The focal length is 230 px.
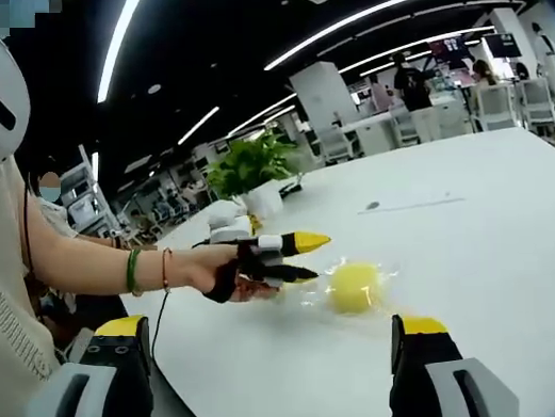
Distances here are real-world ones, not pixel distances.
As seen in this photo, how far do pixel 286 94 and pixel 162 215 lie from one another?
15.170 ft

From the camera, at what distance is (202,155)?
565.9 centimetres

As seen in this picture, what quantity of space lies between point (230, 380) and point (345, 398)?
173mm

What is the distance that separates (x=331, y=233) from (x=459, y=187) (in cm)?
36.6

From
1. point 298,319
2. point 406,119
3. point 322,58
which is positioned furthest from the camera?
point 322,58

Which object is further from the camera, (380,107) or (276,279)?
(380,107)

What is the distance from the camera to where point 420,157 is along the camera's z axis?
73.9cm

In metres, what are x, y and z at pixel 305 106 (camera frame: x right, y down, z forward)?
(0.743, -2.713, 5.503)

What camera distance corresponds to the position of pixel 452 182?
0.462 meters

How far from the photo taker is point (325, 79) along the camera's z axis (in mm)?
5113

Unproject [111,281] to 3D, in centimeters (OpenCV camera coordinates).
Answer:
(-24.3, 10.3, 25.1)

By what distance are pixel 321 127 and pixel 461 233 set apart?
575.1cm

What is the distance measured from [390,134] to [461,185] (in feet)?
9.452

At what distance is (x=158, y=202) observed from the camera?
5393 millimetres

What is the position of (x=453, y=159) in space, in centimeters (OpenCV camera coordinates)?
(59.6, -17.5, 57.9)

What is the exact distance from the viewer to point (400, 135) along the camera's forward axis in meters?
2.730

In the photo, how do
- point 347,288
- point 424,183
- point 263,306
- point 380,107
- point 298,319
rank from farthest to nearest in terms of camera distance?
point 380,107, point 424,183, point 263,306, point 298,319, point 347,288

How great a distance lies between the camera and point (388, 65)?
4.914m

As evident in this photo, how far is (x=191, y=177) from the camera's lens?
221.12 inches

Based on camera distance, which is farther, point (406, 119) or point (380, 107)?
point (380, 107)

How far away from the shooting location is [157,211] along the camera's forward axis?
5.377m

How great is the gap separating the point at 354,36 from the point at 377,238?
574.4 cm

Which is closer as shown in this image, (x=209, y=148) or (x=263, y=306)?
(x=263, y=306)
